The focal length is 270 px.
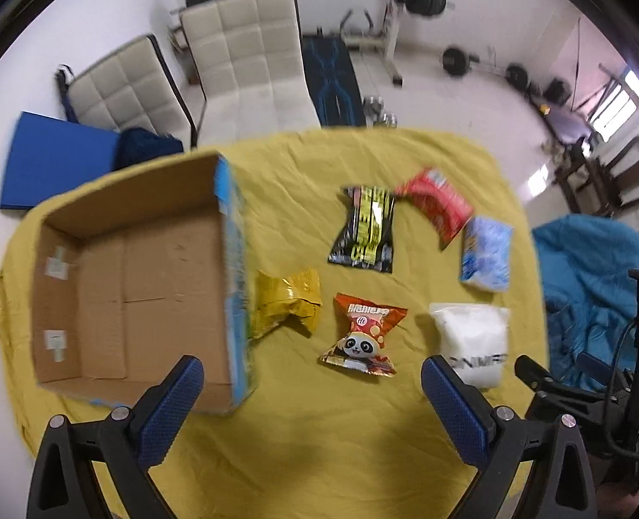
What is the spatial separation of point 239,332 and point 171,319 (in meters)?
0.145

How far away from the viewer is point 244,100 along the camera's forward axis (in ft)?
2.767

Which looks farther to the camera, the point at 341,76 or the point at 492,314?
the point at 341,76

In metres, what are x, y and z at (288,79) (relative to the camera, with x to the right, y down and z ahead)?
(-0.117, -0.717, 0.872)

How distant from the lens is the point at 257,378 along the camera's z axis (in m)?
0.294

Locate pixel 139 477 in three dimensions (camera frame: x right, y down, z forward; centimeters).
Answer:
(-4.7, 5.6, 3.9)

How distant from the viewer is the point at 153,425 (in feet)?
0.212

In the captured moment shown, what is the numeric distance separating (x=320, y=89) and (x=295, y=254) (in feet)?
4.178

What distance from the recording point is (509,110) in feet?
4.997

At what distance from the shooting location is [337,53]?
1.289 metres

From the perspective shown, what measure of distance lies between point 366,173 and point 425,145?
130mm

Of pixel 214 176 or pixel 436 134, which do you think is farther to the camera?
pixel 436 134

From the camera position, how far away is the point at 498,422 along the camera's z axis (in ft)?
0.201

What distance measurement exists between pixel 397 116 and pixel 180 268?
1515 mm

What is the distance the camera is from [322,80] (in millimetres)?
1234

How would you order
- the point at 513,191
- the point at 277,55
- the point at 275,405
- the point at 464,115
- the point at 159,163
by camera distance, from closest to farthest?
1. the point at 159,163
2. the point at 275,405
3. the point at 513,191
4. the point at 277,55
5. the point at 464,115

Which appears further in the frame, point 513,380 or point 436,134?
point 436,134

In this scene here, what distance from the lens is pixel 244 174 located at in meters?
0.359

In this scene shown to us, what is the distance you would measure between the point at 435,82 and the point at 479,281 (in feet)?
6.460

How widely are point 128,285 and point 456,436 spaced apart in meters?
0.417

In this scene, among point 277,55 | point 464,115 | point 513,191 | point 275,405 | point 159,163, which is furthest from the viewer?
point 464,115

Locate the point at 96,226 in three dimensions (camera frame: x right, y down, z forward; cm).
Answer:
(-36.7, -6.4, 32.1)

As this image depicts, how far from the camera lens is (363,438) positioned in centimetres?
27.4
